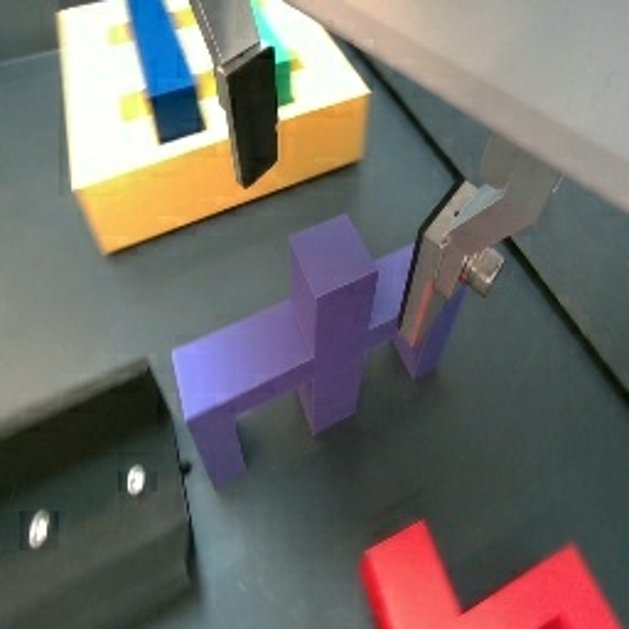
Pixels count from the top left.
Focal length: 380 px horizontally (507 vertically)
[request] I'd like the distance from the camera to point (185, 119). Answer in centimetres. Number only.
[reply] 28
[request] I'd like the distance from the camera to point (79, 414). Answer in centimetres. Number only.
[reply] 20
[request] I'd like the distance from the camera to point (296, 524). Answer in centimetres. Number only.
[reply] 21
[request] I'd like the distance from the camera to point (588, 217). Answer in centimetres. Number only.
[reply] 27
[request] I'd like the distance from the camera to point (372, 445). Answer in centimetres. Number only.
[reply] 23
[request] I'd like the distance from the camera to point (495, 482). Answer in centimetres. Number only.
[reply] 22
